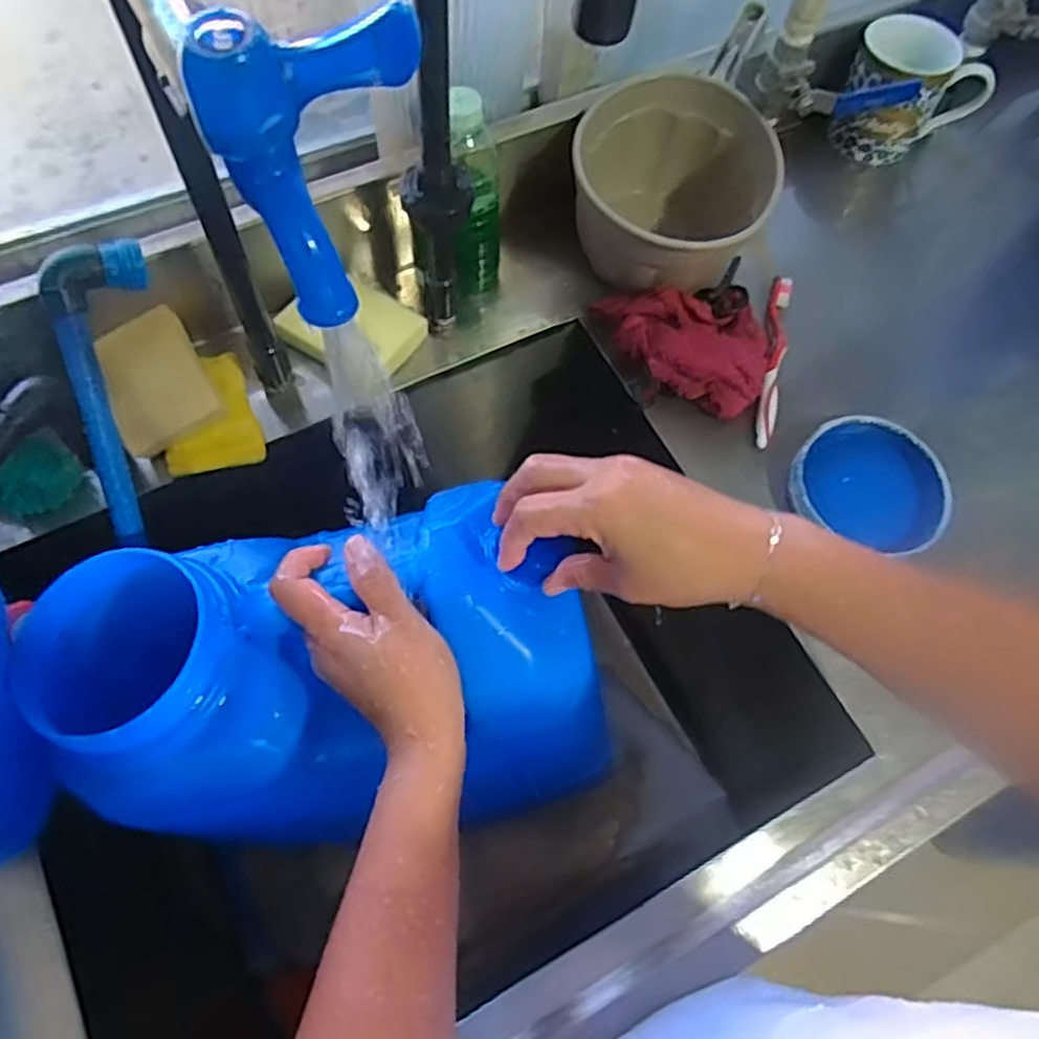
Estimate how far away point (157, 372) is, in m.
0.565
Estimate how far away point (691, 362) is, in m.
0.613
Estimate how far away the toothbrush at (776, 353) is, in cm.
65.0
